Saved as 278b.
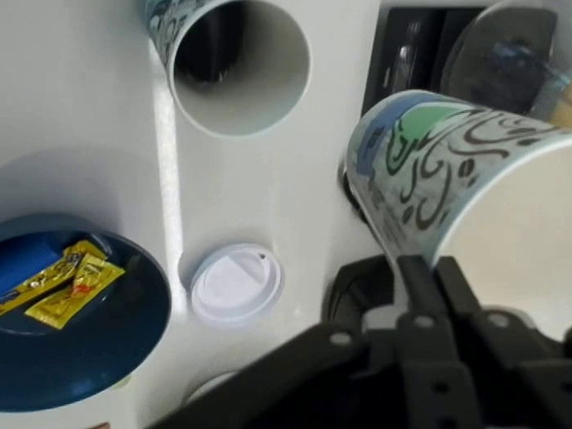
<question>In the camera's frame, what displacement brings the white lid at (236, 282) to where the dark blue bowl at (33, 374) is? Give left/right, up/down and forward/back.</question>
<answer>14.4cm left, 6.0cm down, 11.5cm back</answer>
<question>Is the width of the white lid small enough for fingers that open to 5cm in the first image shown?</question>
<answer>no</answer>
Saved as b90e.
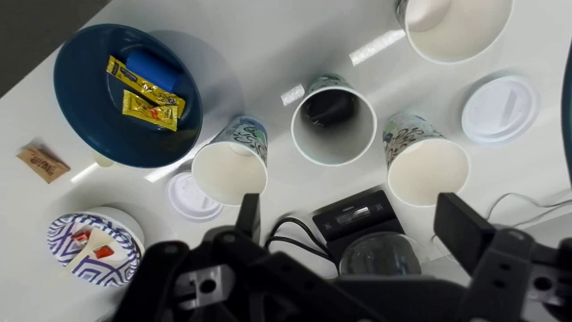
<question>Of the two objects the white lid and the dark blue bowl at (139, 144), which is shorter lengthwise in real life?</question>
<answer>the white lid</answer>
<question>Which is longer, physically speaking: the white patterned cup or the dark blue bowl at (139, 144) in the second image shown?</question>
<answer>the dark blue bowl</answer>
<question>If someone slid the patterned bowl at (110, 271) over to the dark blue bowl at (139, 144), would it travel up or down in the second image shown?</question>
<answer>up</answer>
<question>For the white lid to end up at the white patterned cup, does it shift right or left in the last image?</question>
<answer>left</answer>
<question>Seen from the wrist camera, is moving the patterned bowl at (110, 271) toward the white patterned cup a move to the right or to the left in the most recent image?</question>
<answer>right</answer>
